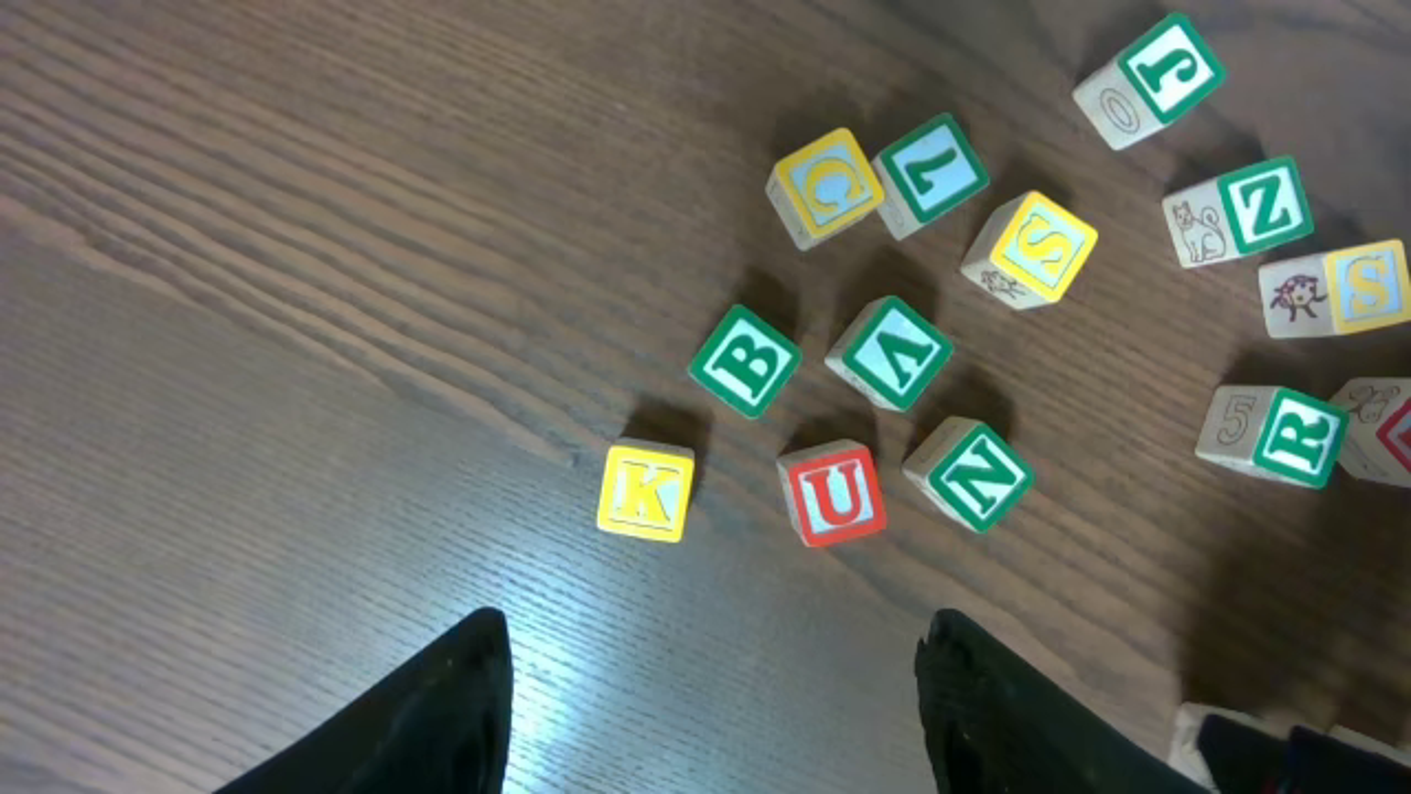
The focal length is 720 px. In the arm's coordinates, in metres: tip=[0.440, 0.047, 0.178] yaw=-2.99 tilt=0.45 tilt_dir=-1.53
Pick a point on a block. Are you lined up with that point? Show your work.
Block: pixel (825, 188)
Going straight down, the gripper lands at: (684, 492)
Gap right in the picture ≈ 0.048 m
Gap up in the picture ≈ 0.105 m
Picture right, in the arm's axes = (cos(yaw), sin(yaw)) = (cos(-2.99), sin(-2.99)) = (-0.989, -0.151)
Picture up, in the arm's axes = (-sin(yaw), cos(yaw)) = (0.151, -0.989)
Move = gap right × picture right + gap up × picture up = 0.048 × (-0.989, -0.151) + 0.105 × (0.151, -0.989) = (-0.032, -0.111) m
New position = tip + move = (0.440, 0.047) + (-0.032, -0.111) = (0.408, -0.064) m
Distance to move = √((-0.032)² + (-0.111)²) = 0.116 m
Lined up (within 0.02 m)? 0.116 ≥ 0.02, so no
